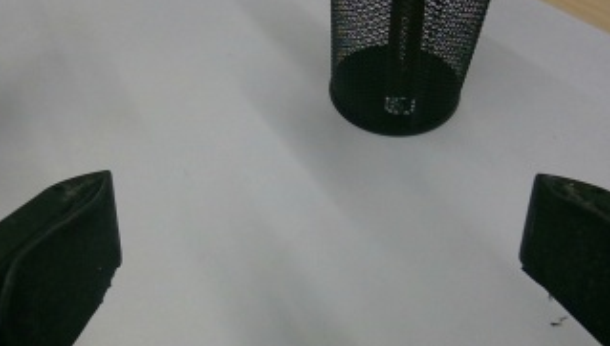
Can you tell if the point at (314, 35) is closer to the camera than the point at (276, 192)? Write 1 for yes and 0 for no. 0
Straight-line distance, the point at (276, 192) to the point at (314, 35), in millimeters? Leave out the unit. 146
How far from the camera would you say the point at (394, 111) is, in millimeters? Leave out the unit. 240
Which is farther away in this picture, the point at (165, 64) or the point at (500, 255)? point at (165, 64)
